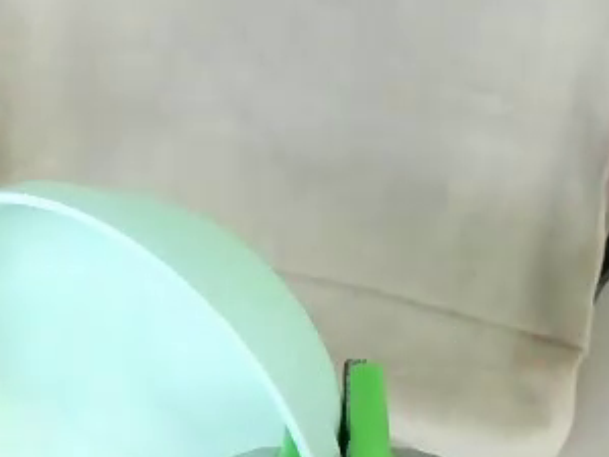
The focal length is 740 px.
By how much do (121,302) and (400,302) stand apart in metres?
0.260

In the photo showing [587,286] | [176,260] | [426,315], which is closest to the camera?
[176,260]

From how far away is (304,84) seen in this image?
0.400 metres

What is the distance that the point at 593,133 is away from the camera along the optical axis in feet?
1.175

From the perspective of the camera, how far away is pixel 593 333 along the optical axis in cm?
38.2

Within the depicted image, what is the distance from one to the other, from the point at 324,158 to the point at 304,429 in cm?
29.5

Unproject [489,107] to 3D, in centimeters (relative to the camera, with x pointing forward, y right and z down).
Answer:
(37.5, 9.7, -6.3)

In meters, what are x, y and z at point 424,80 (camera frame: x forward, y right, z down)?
(0.383, 0.064, -0.078)

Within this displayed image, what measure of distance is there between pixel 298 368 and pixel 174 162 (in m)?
0.315

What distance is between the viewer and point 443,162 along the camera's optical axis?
385 mm

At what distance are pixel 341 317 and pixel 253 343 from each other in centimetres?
28.9

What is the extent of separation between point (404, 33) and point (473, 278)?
13.6 centimetres

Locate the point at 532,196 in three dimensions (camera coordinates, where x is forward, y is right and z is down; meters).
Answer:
(0.373, 0.119, -0.016)

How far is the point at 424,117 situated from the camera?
385 mm

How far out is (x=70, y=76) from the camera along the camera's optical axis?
0.434 metres

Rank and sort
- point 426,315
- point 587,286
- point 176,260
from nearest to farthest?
point 176,260 < point 587,286 < point 426,315

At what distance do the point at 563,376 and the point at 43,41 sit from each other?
0.362 meters

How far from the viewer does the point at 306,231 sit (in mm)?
406

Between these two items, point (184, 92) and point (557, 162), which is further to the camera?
point (184, 92)

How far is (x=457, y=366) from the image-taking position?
387 mm

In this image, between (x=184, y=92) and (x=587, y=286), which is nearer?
(x=587, y=286)

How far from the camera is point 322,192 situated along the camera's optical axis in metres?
0.403

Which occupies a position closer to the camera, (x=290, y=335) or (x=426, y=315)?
(x=290, y=335)
